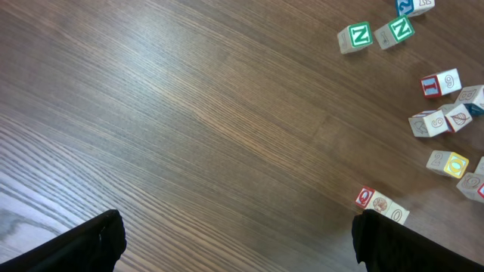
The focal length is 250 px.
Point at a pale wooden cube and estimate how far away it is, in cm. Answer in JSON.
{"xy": [429, 125], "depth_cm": 33.3}
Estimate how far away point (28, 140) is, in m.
0.319
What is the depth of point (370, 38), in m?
0.322
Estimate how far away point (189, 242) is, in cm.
34.1
